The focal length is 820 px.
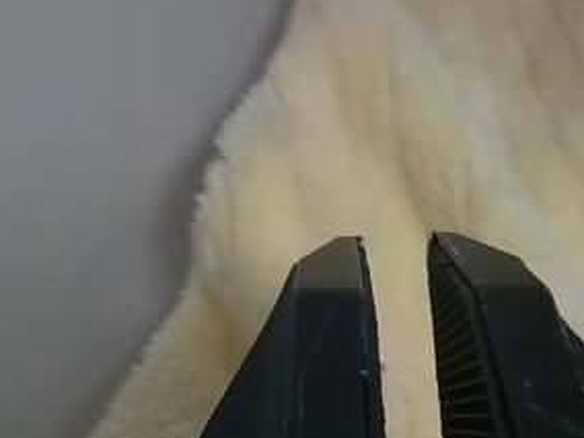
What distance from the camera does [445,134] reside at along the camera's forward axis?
161 mm

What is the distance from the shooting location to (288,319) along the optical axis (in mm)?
76

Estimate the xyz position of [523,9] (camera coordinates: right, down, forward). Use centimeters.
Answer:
(5.8, -5.2, 19.8)

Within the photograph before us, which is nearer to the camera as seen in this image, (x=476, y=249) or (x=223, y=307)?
(x=476, y=249)

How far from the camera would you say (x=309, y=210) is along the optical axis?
15.2cm

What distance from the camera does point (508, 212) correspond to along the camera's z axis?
0.507 feet

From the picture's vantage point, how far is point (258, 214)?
0.151 m

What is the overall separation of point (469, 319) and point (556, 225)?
8.9cm

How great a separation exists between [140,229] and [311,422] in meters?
0.114

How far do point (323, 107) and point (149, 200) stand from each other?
1.69 inches

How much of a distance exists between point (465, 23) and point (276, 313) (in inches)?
5.41

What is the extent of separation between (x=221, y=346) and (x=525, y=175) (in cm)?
6.9

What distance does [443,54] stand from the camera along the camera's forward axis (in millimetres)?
186

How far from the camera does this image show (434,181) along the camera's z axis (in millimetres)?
156

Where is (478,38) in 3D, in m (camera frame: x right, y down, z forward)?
(0.045, -0.044, 0.192)

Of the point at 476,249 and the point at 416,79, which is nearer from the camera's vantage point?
the point at 476,249

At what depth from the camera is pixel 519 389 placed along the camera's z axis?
2.62 inches

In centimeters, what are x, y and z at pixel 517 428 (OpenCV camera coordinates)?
(1.8, 1.6, 6.4)

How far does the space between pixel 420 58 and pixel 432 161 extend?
3.4cm

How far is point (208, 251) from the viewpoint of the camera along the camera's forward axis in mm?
151

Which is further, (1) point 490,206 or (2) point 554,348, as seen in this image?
(1) point 490,206
